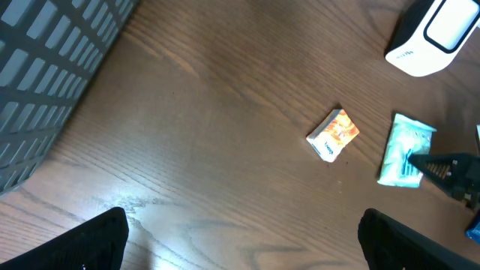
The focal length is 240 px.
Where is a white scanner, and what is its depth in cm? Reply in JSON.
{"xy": [437, 23], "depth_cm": 37.4}
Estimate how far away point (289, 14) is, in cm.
39.6
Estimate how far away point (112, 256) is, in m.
0.09
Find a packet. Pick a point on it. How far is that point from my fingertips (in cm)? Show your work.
Where the fingertips would meet: at (239, 221), depth ≈ 9.5 cm
Packet: at (410, 134), depth ≈ 44.3 cm
Ahead = object depth - fingertip depth = 44.3 - 9.5 = 34.8 cm
Right of the fingertips ≈ 31.0 cm
Down from the fingertips ≈ -3.6 cm
Distance = sqrt(ahead^2 + right^2 + down^2) = sqrt(34.8^2 + 31.0^2 + (-3.6)^2) = 46.7 cm
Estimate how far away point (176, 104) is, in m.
0.36
